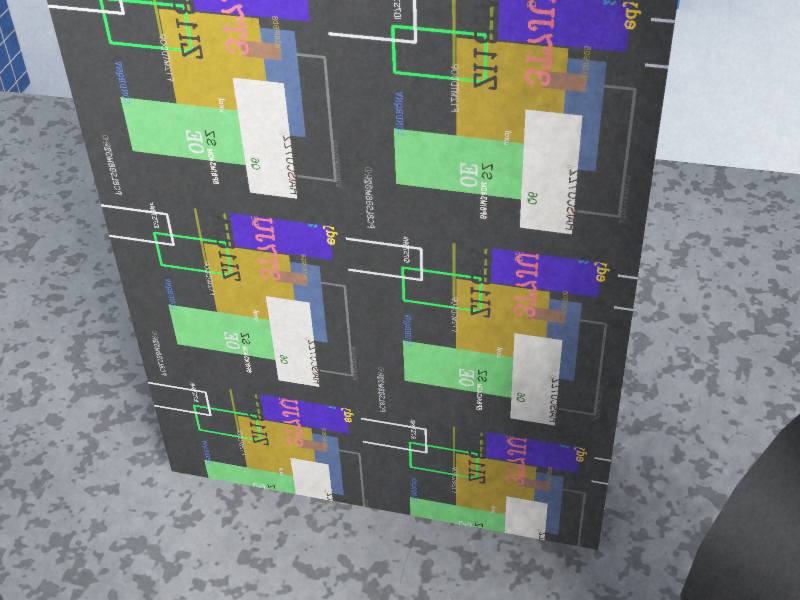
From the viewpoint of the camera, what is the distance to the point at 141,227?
41.9 centimetres

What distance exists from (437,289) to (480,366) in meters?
0.039

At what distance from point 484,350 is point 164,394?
148 millimetres

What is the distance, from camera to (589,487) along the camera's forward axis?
0.456m

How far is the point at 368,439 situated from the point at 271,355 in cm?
5.6

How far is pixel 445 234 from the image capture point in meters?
0.386

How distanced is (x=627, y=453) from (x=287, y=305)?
7.34 inches

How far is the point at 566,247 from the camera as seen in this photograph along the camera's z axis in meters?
0.377

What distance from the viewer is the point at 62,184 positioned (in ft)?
2.260

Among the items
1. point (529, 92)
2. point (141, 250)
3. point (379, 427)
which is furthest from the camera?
point (379, 427)

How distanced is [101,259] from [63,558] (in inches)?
7.87

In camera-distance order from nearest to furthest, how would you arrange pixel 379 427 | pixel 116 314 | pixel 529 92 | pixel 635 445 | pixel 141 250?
pixel 529 92 < pixel 141 250 < pixel 379 427 < pixel 635 445 < pixel 116 314

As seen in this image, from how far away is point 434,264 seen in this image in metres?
0.396

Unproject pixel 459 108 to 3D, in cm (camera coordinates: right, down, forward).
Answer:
(1.8, -5.9, 35.0)

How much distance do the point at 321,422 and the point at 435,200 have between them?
133 mm

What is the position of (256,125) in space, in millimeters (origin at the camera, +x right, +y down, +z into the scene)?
(-47, -58, 374)

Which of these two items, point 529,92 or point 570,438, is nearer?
point 529,92

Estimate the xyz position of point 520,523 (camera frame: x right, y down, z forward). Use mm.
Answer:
(51, 95, 483)

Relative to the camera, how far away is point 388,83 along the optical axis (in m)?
0.351

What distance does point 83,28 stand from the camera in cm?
36.5

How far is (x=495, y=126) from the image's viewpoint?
352 mm
